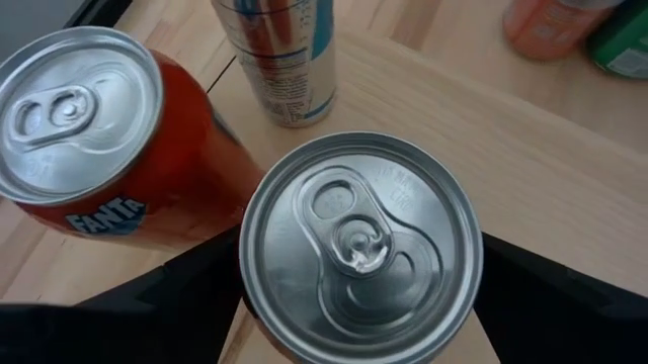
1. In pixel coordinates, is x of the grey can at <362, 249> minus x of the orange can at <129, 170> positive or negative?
positive
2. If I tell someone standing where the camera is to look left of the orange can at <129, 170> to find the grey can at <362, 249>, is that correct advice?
no
